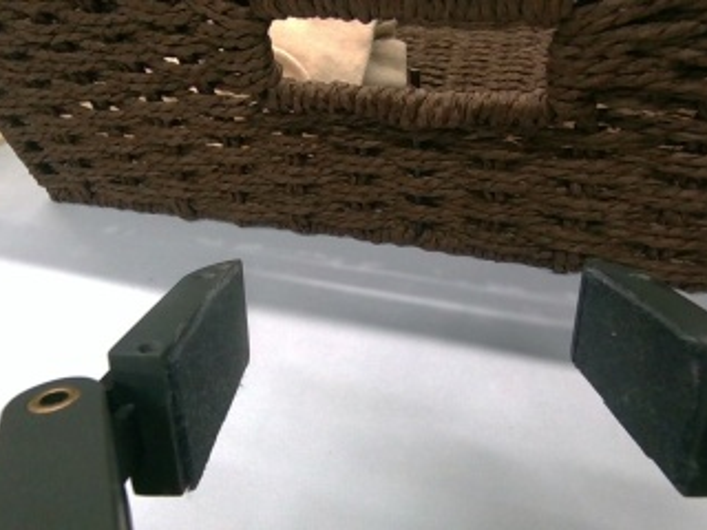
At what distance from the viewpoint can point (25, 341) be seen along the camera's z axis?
0.565 feet

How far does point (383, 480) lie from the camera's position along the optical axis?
0.398 ft

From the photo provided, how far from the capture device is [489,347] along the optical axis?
146 millimetres

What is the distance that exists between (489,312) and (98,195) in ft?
0.594

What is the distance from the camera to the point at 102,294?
185 millimetres

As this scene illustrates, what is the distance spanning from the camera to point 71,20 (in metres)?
0.158

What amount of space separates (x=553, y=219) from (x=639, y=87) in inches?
1.85

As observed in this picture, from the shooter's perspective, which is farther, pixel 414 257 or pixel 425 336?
pixel 414 257

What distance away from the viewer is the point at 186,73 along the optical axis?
158mm

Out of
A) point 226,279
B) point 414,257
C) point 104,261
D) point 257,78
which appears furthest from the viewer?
point 104,261

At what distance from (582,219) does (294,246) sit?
0.105 metres

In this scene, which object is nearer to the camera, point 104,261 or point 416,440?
point 416,440

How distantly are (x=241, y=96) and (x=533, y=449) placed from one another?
14.1 centimetres

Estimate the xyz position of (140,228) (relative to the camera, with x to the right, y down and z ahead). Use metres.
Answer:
(-0.093, -0.016, 0.213)

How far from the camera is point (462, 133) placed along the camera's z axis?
146mm

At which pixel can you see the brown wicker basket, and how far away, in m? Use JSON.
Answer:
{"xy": [458, 186], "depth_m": 0.158}

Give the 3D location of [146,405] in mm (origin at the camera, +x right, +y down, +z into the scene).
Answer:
(-29, 20, 69)

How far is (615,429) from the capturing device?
4.80 inches
